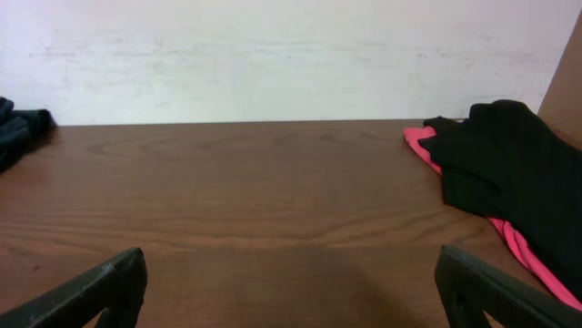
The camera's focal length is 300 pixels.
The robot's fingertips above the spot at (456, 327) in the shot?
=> Yes.
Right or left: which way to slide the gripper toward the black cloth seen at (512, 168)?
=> Going by the photo, right.
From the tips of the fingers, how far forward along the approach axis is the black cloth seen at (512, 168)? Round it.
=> That'd be 28 cm.
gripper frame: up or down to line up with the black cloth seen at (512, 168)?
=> Go down.
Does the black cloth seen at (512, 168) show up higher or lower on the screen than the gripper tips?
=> In the picture, the black cloth seen at (512, 168) appears higher than the gripper tips.
